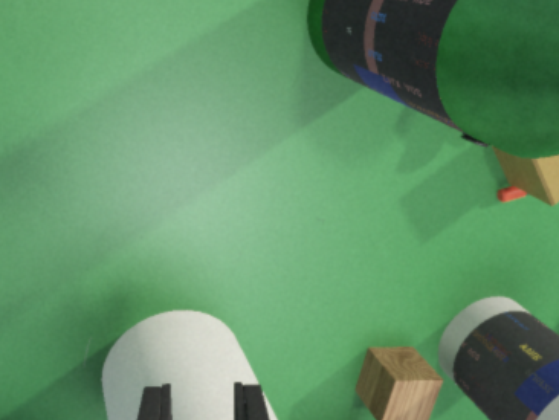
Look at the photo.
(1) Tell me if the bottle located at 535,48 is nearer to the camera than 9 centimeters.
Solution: No
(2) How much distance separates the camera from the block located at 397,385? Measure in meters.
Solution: Roughly 0.343 meters from the viewpoint.
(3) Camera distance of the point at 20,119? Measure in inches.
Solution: I'd say 9.7 inches.
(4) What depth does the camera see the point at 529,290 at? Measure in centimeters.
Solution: I'd say 39.3 centimeters.
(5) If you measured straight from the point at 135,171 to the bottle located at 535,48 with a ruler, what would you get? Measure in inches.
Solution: ~6.6 inches
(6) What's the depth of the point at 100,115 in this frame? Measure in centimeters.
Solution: The depth is 25.8 centimeters.
